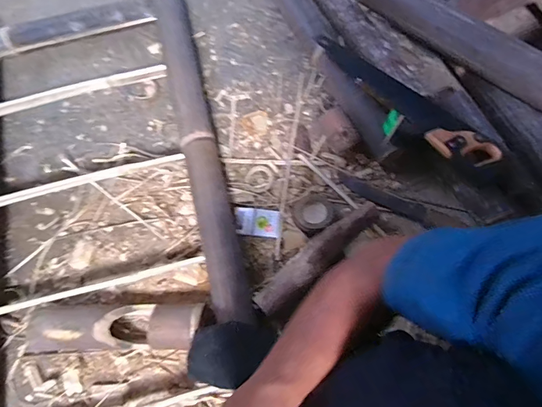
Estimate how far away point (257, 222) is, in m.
0.724
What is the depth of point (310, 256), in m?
0.661
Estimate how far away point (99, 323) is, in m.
0.625
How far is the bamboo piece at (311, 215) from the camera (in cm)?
72.4
